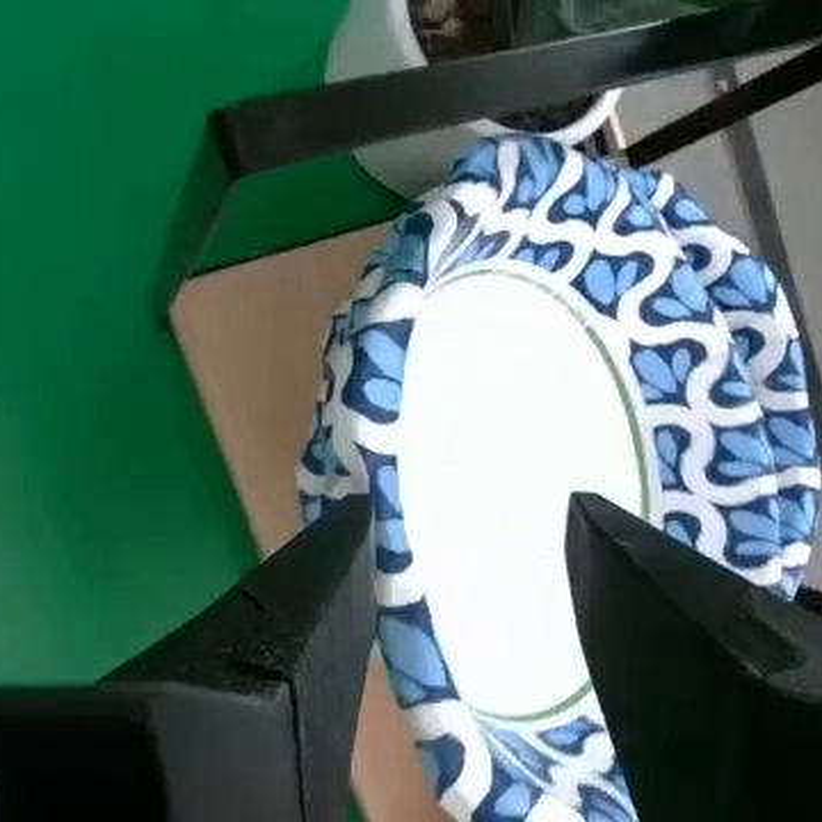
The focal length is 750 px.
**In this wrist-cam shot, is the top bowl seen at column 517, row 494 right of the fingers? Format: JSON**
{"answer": true}

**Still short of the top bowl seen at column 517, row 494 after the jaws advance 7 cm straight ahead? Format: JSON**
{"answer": true}

